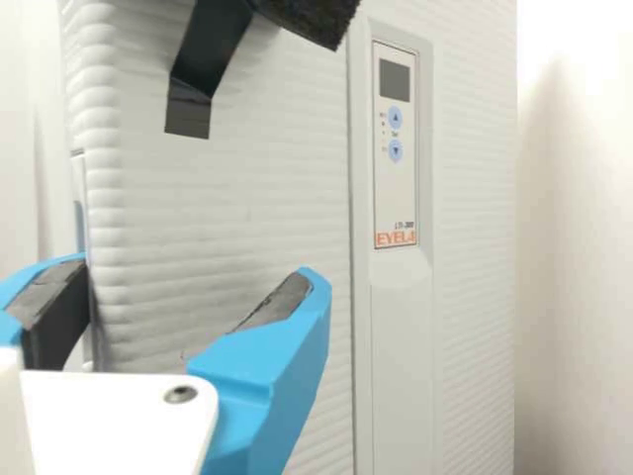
Query: At which pixel can you see the door, and how far away, in inches?
Result: (x=227, y=209), 6.7 in
